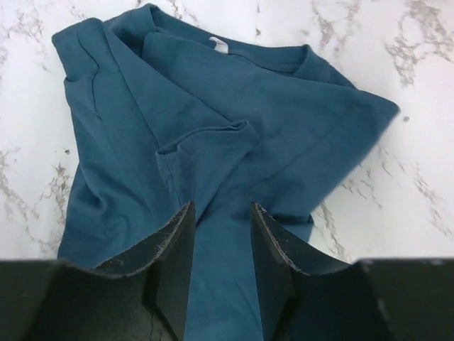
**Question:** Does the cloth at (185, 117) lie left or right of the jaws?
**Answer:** left

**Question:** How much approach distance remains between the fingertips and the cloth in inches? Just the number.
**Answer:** 4.7

